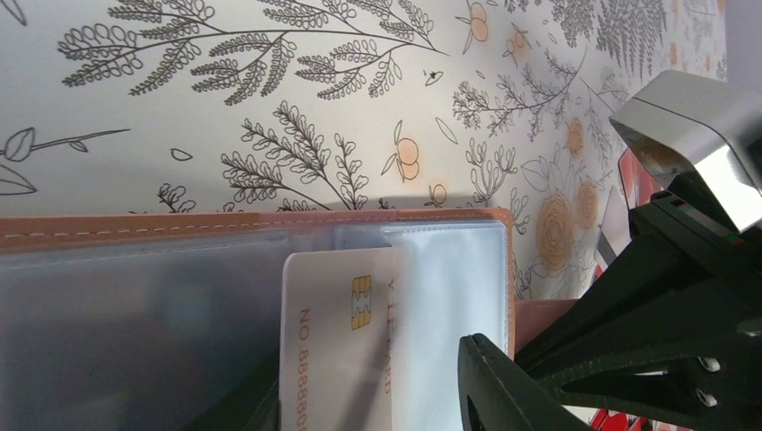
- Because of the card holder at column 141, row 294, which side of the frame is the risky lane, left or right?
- left
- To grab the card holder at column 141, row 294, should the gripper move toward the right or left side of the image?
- left
